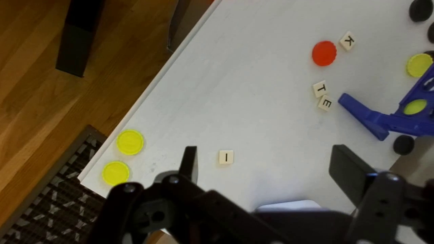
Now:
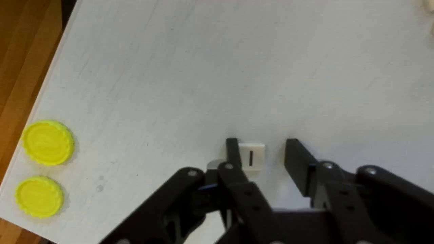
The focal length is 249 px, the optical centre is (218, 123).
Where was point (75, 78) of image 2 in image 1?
[152, 109]
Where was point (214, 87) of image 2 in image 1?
[222, 120]
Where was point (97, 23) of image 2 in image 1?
[170, 84]
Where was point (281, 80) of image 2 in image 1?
[254, 119]
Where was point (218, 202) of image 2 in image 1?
on the gripper
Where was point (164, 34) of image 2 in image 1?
[202, 92]
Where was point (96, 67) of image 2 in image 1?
[165, 105]
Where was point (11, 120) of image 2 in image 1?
out of view
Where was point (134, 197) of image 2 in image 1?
hidden
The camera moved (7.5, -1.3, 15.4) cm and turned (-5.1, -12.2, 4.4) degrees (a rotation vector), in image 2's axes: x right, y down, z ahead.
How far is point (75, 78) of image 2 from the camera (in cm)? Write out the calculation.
Same point in image 1: (152, 109)
Lens distortion: small
Corrected for the turn = (152, 109) rotated by (5.1, 12.2, -4.4) degrees = (204, 90)
Shift in x = 204 - 75 = 129 px
Pixels from centre = 204 - 218 = -14 px
Depth = (focal length × move right - pixels from centre × move ahead) / shift = (249 × 7.5 - (-14) × 15.4) / 129 = (1867.5 - (-215.6)) / 129 = 2083.1 / 129 = 16.1 cm
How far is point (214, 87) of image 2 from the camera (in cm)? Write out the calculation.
Same point in image 1: (222, 120)
Lens distortion: small
Corrected for the turn = (222, 120) rotated by (5.1, 12.2, -4.4) degrees = (275, 95)
Shift in x = 275 - 214 = 61 px
Pixels from centre = 275 - 218 = 57 px
Depth = (focal length × move right - pixels from centre × move ahead) / shift = (249 × 7.5 - 57 × 15.4) / 61 = (1867.5 - 877.8) / 61 = 989.7 / 61 = 16.2 cm
